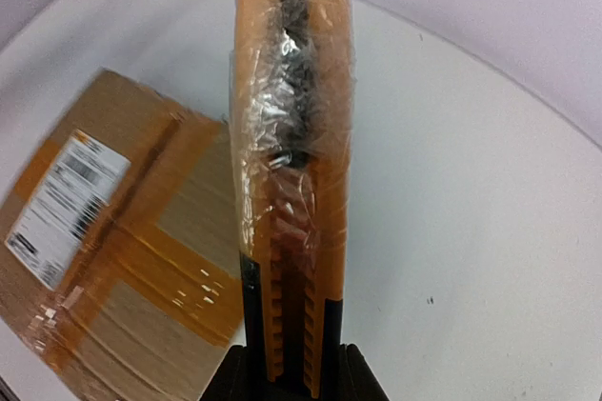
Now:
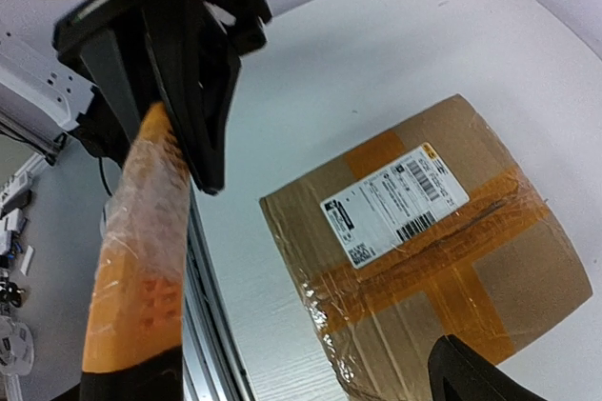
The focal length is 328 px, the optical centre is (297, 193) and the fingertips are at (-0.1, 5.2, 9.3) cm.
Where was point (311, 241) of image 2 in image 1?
[9, 283]
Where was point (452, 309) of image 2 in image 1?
[156, 282]
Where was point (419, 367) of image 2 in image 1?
[162, 363]
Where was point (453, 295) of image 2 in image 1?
[151, 267]
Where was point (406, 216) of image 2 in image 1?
[75, 213]
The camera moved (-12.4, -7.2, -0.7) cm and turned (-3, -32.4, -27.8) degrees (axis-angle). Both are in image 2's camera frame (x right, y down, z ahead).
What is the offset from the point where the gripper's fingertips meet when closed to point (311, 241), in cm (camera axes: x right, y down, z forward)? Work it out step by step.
Match in image 1: (9, 283)
Lens distortion: too large to triangulate
Depth ≈ 31.3 cm
Right of the camera = (x - centre x) · depth / focal length = (311 - 297) · 31.3 / 328 = 1.3 cm
Down from the camera = (y - centre y) · depth / focal length = (241 - 193) · 31.3 / 328 = 4.6 cm
From the fingertips = (right, down, depth) - fingertips = (1.3, 4.6, 31.3) - (-0.1, 5.2, 9.3) = (1.4, -0.6, 22.0) cm
If I closed now, would that point be between the fingertips? no
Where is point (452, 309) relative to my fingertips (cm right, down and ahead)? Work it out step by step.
Match in image 1: (156, 282)
Lens distortion: too large to triangulate
Depth ≈ 25.4 cm
Right of the camera ≈ 13.6 cm
Down from the camera ≈ 10.1 cm
From the fingertips = (right, down, depth) - fingertips = (13.6, 10.1, 25.4) - (-0.1, 5.2, 9.3) = (13.7, 4.9, 16.1) cm
If I closed now, would that point be between the fingertips? no
